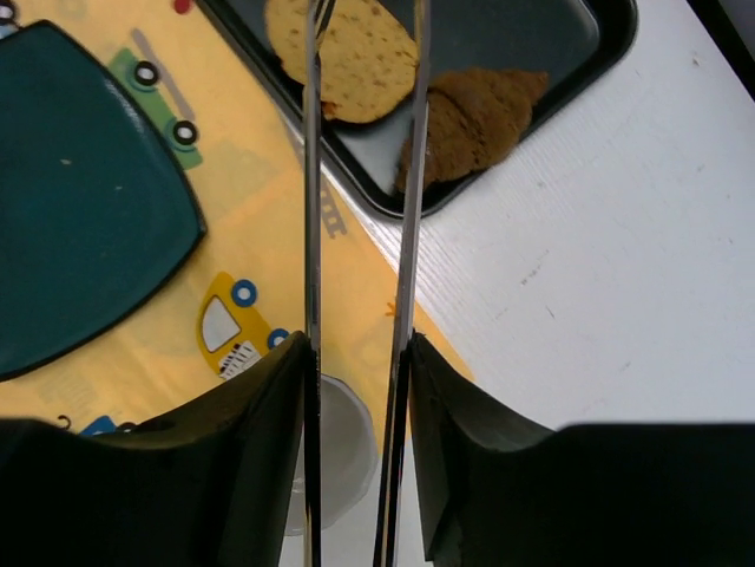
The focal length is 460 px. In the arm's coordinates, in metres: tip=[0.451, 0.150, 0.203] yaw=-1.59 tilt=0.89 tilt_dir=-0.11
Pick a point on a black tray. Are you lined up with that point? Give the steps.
Black tray: at (572, 40)
Where the gripper would land if it went straight down: (339, 313)
Offset right in the picture ≈ 0.170 m
Offset up in the picture ≈ 0.204 m
Picture right, in the arm's axes = (cos(yaw), sin(yaw)) = (cos(-1.59), sin(-1.59)) = (-0.019, -1.000)
Picture up, in the arm's axes = (-sin(yaw), cos(yaw)) = (1.000, -0.019)
Move = offset right × picture right + offset up × picture up = 0.170 × (-0.019, -1.000) + 0.204 × (1.000, -0.019) = (0.201, -0.174) m
Target = tip + move = (0.451, 0.150) + (0.201, -0.174) = (0.652, -0.024) m
Length of the move = √(0.201² + (-0.174)²) = 0.266 m
Lined up (within 0.02 m)? 0.266 ≥ 0.02, so no
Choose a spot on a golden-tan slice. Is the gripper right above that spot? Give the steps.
Golden-tan slice: at (368, 52)
Where the gripper would land if it went straight down: (339, 313)
Offset right in the picture ≈ 0.016 m
Offset up in the picture ≈ 0.174 m
Picture right, in the arm's axes = (cos(yaw), sin(yaw)) = (cos(-1.59), sin(-1.59)) = (-0.019, -1.000)
Picture up, in the arm's axes = (-sin(yaw), cos(yaw)) = (1.000, -0.019)
Move = offset right × picture right + offset up × picture up = 0.016 × (-0.019, -1.000) + 0.174 × (1.000, -0.019) = (0.174, -0.019) m
Target = tip + move = (0.451, 0.150) + (0.174, -0.019) = (0.625, 0.131) m
Length of the move = √(0.174² + (-0.019)²) = 0.175 m
Lined up (within 0.02 m)? 0.175 ≥ 0.02, so no
